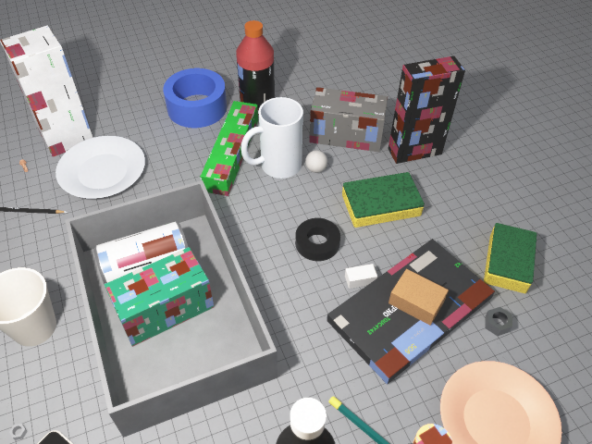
The range from the camera to the ball at pixel [316, 161] is 0.97 m.
From the viewpoint of this photo, the point at [418, 356] is 0.78 m away.
The bottle at pixel [255, 66] appears at a camera distance of 1.01 m.
Along the camera's viewing axis, the box at pixel [418, 297] is 0.79 m out.
The point at [284, 410] lies at roughly 0.74 m from the camera.
The camera sees the point at [113, 332] at a depth of 0.80 m.
Between the point at [41, 210] and the point at [412, 363], the object deeper in the scene is the point at [41, 210].
The depth of the point at [248, 117] is 1.03 m.
